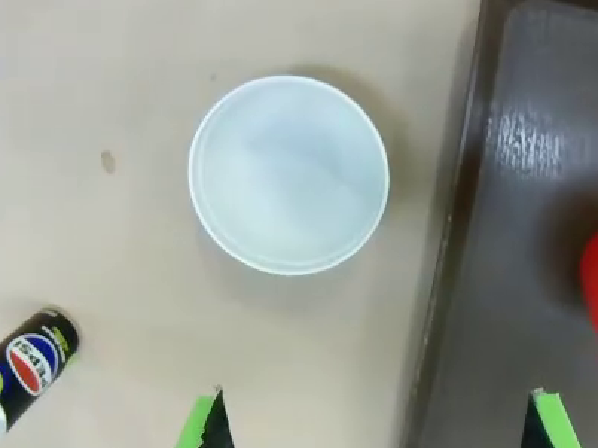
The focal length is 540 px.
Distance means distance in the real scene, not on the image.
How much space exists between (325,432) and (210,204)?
206 millimetres

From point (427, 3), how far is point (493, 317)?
20.9 centimetres

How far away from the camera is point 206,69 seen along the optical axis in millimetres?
335

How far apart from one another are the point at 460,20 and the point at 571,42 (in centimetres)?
7.0

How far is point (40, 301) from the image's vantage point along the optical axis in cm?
41.6

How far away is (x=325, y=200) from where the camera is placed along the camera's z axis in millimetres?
344

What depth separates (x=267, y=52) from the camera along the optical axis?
12.77 inches

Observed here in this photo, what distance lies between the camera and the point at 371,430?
1.292 feet

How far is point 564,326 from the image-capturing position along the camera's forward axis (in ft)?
1.101

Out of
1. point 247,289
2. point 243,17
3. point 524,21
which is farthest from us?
point 247,289

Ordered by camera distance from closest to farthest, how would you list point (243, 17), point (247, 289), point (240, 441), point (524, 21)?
1. point (524, 21)
2. point (243, 17)
3. point (247, 289)
4. point (240, 441)

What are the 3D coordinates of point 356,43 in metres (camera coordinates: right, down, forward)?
(0.032, -0.109, 0.313)

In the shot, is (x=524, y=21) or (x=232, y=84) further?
(x=232, y=84)

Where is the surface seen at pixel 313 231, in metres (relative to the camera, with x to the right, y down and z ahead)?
(0.009, 0.005, 0.351)

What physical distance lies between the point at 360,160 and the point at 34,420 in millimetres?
400

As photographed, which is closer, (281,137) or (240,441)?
(281,137)

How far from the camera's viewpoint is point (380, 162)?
289 millimetres

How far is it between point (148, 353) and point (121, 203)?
0.121 m

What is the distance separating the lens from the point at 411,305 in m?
0.356

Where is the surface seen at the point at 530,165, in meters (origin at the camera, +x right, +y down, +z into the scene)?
(0.141, -0.037, 0.311)

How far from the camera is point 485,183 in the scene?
0.319m

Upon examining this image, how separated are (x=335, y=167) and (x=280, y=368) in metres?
0.156

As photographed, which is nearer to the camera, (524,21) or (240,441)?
(524,21)
